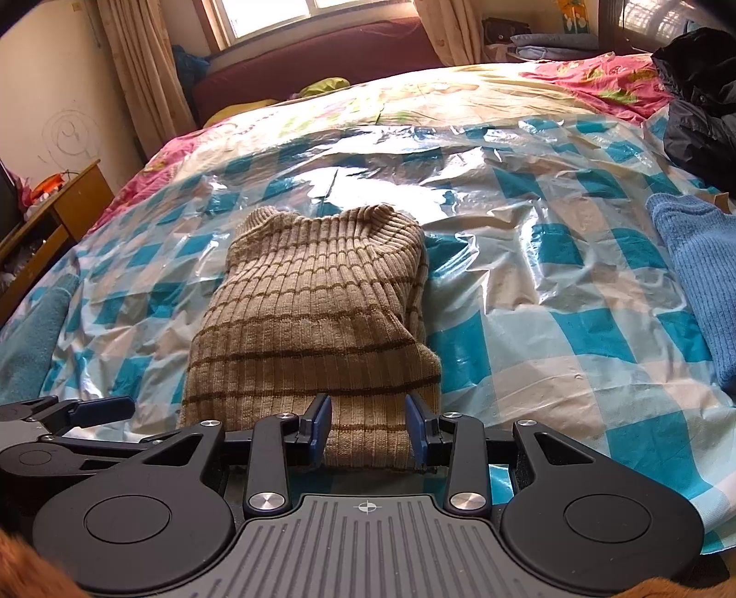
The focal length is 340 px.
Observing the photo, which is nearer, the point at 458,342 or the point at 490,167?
the point at 458,342

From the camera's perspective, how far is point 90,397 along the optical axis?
0.926 feet

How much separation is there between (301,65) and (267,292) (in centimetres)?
214.6

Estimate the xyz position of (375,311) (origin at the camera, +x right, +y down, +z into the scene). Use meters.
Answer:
(0.004, -0.004, 0.210)

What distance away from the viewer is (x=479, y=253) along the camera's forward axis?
28.8 centimetres

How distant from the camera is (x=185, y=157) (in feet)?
2.74

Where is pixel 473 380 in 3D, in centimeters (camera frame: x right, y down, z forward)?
(6.7, 4.0, 21.0)

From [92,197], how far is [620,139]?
6.171 feet

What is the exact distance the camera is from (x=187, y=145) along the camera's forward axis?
95.3 cm

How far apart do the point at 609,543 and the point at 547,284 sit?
0.803 ft

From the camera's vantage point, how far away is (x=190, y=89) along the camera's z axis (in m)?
1.77

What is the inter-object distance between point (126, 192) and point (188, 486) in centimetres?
115.9

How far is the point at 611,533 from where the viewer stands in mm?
40

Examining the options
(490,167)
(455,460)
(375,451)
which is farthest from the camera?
(490,167)

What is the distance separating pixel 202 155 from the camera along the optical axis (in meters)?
0.80

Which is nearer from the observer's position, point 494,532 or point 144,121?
point 494,532

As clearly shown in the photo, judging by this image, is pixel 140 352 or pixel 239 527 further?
pixel 140 352

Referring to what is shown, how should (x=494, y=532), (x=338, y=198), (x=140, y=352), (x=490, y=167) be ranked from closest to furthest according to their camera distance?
(x=494, y=532) → (x=140, y=352) → (x=490, y=167) → (x=338, y=198)

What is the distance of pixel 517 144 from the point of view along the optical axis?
16.70 inches

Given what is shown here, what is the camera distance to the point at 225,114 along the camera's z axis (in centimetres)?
169.1

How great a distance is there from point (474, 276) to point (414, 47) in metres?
2.04

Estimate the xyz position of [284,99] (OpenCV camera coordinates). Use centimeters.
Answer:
(-53.5, -139.1, 181.0)

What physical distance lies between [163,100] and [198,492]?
2584mm
